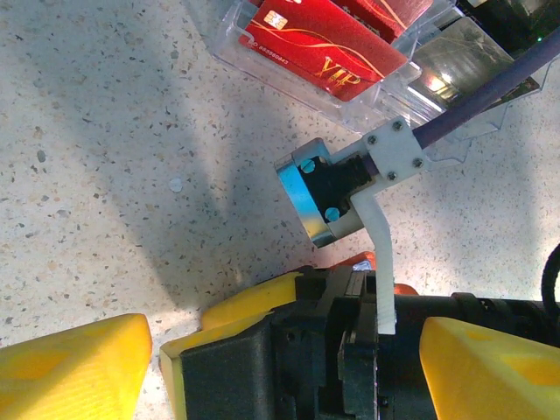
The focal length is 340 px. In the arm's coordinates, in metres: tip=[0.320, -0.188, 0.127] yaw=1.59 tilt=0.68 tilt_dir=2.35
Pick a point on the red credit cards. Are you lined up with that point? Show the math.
Red credit cards: at (324, 44)
Going straight down, the gripper lands at: (182, 265)
Error right in the image ≈ 0.071 m
Error up in the image ≈ 0.126 m
Image right, in the arm's axes = (cos(yaw), sin(yaw)) = (cos(1.59), sin(1.59)) = (-0.019, 1.000)
Image up, in the arm's axes = (-sin(yaw), cos(yaw)) = (-1.000, -0.019)
Move = error right × image right + error up × image up = 0.071 × (-0.019, 1.000) + 0.126 × (-1.000, -0.019) = (-0.127, 0.069) m
Goal = tip + move = (0.320, -0.188) + (-0.127, 0.069) = (0.193, -0.119) m
Distance to move = √((-0.127)² + 0.069²) = 0.145 m
Lined up (within 0.02 m)? 0.145 ≥ 0.02, so no
